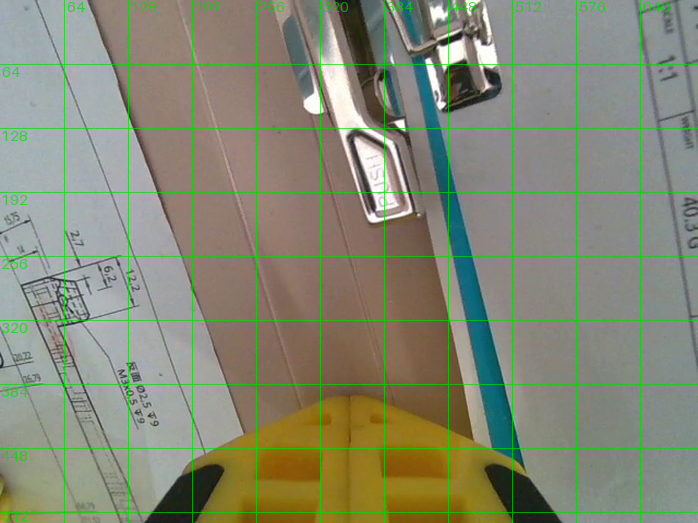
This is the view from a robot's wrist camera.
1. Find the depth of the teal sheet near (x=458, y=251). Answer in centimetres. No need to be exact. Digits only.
8
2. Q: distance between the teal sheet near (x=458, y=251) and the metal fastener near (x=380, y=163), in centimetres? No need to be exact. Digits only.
2
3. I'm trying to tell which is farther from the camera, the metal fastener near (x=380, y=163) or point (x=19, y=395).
point (x=19, y=395)
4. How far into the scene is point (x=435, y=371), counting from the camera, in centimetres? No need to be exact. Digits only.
9
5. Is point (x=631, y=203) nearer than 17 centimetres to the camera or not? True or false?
True
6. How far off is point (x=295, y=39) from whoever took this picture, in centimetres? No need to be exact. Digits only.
7
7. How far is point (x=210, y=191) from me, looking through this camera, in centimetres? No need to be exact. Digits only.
9
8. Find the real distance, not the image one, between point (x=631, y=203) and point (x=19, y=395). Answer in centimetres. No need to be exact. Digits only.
15
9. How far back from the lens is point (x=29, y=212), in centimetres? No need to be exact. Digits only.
10
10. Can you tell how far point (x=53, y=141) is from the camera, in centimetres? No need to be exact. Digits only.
9
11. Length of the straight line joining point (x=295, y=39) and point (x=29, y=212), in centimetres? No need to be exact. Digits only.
8
